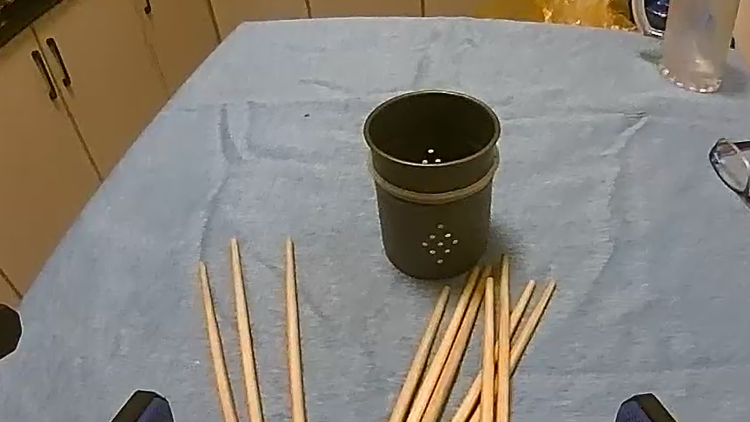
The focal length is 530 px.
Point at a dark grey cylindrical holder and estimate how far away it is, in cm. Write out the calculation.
Position in the image: (435, 145)
Edge pixels: (432, 91), (432, 278)
Size in pixels = 278 − 91 = 187 px
Real size ≈ 12.3 cm
Depth = focal length × real size / size in pixels = 530 × 12.3 / 187 = 34.9 cm
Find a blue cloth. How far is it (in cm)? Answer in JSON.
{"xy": [676, 298], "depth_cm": 32.8}
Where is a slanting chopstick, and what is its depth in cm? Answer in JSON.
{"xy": [237, 271], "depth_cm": 37.0}
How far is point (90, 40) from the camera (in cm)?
108.7
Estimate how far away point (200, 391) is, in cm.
30.8
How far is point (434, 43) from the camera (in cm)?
60.1
